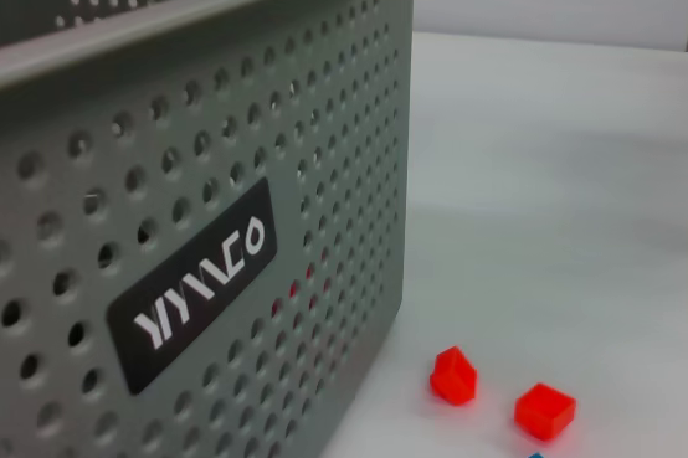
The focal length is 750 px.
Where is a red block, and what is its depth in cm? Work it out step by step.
Location: (545, 410)
Edge pixels: (519, 400), (567, 423)
Size in the image = √((567 - 519)² + (423 - 400)²) = 53 px
Real size ≈ 1.8 cm
Distance from the camera = focal length × real size / size in the image = 750 × 1.8 / 53 = 25.5 cm
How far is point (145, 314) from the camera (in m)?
0.145
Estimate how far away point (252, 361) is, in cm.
18.8
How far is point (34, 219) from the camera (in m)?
0.116
